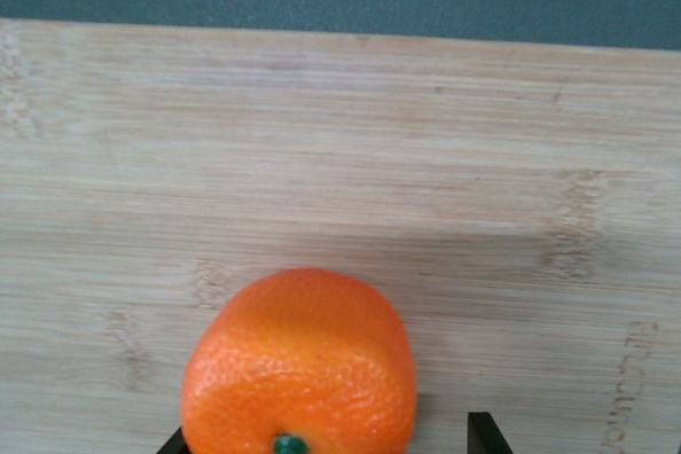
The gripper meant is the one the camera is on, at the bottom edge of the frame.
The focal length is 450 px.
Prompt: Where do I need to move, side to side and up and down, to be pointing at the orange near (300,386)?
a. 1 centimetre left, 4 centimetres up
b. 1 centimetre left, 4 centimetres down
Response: a. 1 centimetre left, 4 centimetres up

